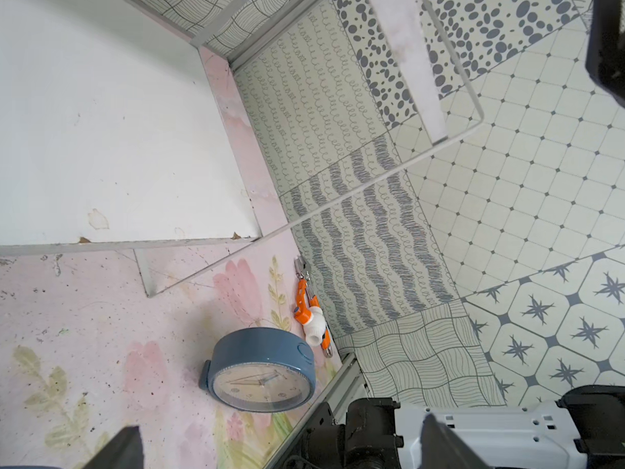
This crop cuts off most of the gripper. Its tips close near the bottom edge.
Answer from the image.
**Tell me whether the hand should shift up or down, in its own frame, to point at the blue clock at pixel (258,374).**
down

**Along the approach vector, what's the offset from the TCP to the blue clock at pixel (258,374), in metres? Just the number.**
0.222

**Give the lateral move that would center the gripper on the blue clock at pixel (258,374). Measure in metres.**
0.029 left

